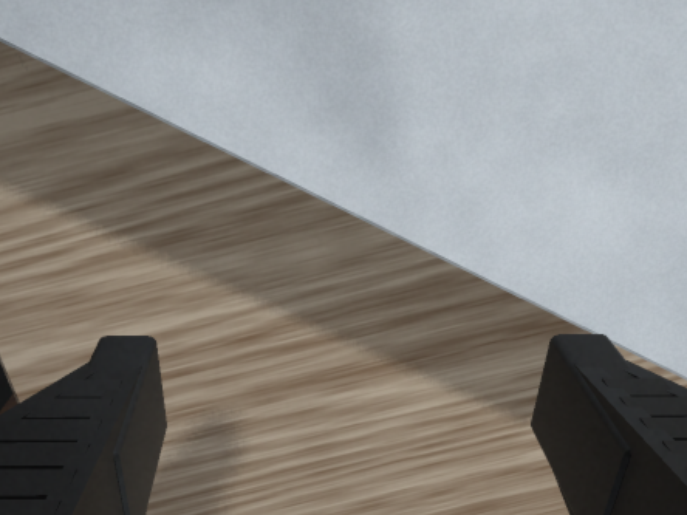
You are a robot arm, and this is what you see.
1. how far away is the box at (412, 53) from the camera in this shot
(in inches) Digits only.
5.0
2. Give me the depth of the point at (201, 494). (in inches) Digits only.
8.3
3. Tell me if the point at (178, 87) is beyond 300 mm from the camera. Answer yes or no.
no
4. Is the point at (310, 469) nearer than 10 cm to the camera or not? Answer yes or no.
no
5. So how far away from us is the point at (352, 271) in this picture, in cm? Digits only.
19.2
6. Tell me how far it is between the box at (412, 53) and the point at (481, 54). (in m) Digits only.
0.015
